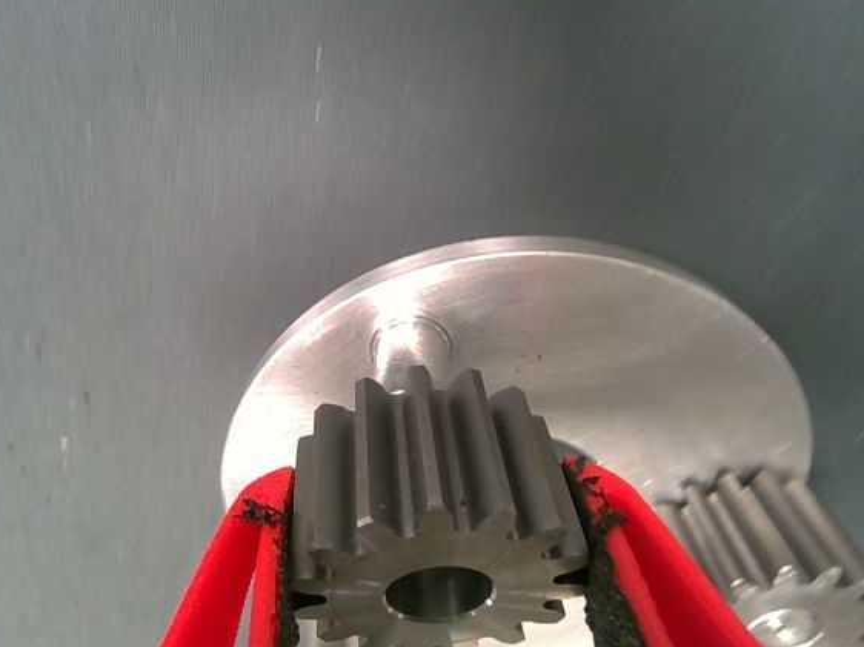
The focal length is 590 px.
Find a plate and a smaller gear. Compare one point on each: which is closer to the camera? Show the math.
Plate: pixel (620, 346), depth ≈ 12.2 cm
Smaller gear: pixel (426, 514), depth ≈ 7.3 cm
Compare the depths: 7.3 < 12.2
Closer to the camera: smaller gear
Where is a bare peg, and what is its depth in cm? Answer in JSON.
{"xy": [408, 340], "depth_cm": 11.8}
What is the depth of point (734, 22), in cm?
9.4
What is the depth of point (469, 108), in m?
0.105
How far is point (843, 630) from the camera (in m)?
0.131
